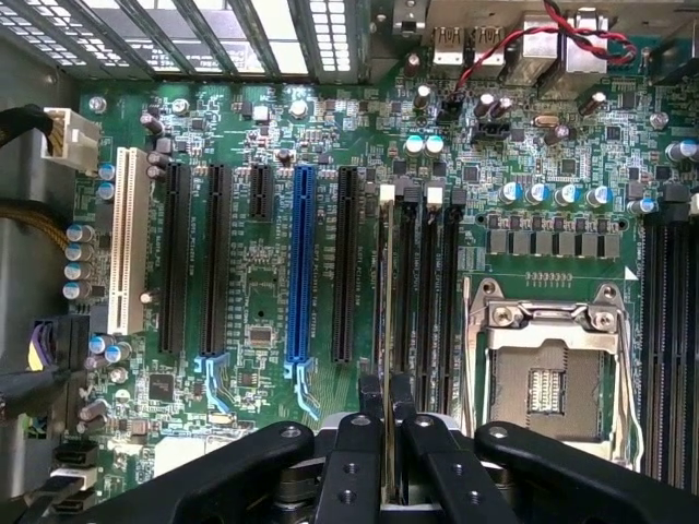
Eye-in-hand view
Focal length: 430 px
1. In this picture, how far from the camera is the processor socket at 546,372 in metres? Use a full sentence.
Measured from the camera, the processor socket at 546,372 is 0.197 meters away.
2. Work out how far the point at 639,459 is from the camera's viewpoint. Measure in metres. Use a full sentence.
From where the picture was taken, the point at 639,459 is about 0.192 meters away.
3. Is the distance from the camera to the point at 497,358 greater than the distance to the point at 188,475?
yes
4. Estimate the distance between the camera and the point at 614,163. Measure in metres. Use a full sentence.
The z-distance from the camera to the point at 614,163 is 0.201 meters.
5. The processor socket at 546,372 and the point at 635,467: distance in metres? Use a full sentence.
The processor socket at 546,372 and the point at 635,467 sit about 0.057 meters from each other.
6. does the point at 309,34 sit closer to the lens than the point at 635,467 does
yes
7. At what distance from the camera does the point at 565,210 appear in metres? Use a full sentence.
From where the picture was taken, the point at 565,210 is about 0.201 meters away.
